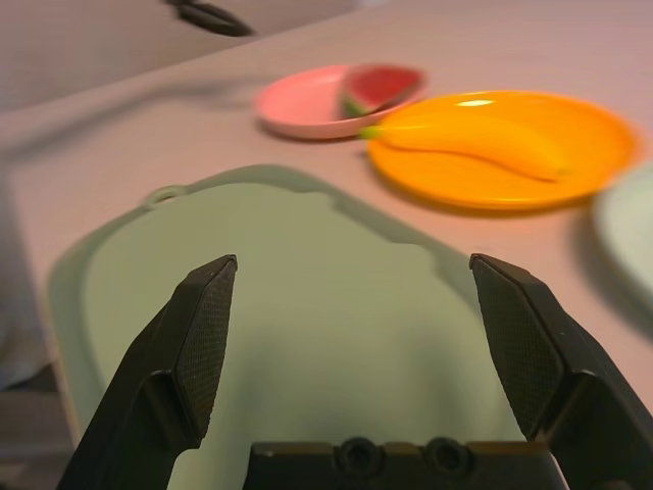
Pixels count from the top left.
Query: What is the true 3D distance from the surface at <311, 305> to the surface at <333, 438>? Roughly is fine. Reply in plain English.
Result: The estimated distance from the surface at <333, 438> to the surface at <311, 305> is 7 cm.
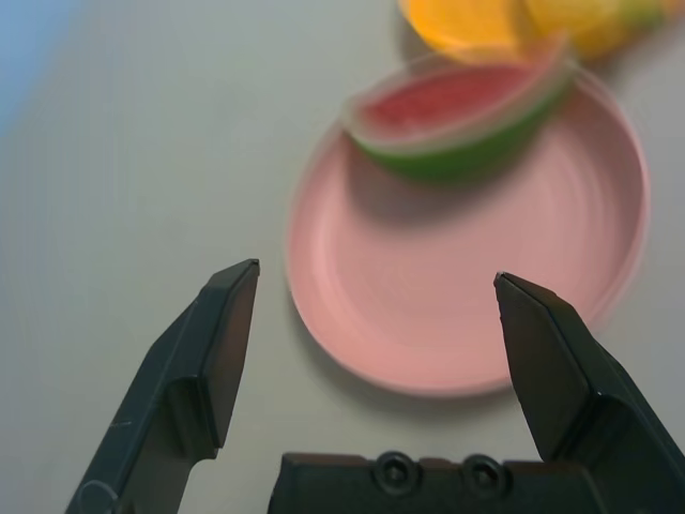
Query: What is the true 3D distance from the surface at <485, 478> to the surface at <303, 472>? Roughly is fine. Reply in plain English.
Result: The estimated distance from the surface at <303, 472> to the surface at <485, 478> is 3 cm.
